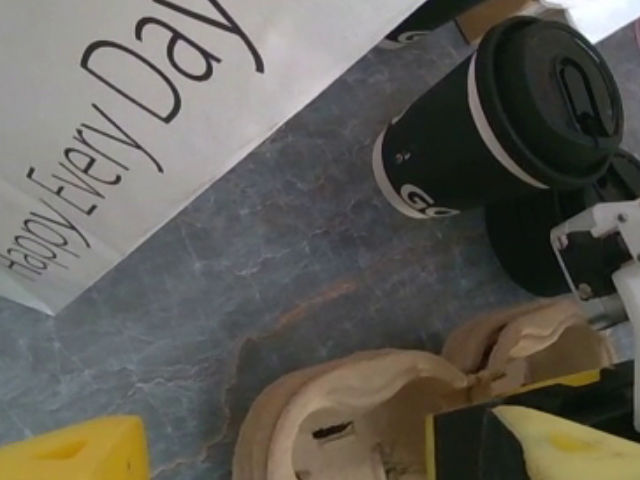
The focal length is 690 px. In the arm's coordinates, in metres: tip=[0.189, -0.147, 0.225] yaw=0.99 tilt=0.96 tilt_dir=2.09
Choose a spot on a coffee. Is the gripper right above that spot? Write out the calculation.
Coffee: pixel (521, 108)
Spot straight below the gripper: (14, 454)
Offset right in the image: about 0.174 m
Offset up in the image: about 0.144 m
Image right, in the arm's axes = (cos(yaw), sin(yaw)) = (cos(0.99), sin(0.99)) = (0.549, 0.836)
Image up, in the arm's axes = (-sin(yaw), cos(yaw)) = (-0.836, 0.549)
Move = offset right * image right + offset up * image up = 0.174 * (0.549, 0.836) + 0.144 * (-0.836, 0.549) = (-0.025, 0.225) m
Target = tip + move = (0.189, -0.147) + (-0.025, 0.225) = (0.164, 0.078) m
Length of the move = sqrt((-0.025)^2 + 0.225^2) = 0.226 m
Lined up (within 0.02 m)? 0.226 >= 0.02, so no
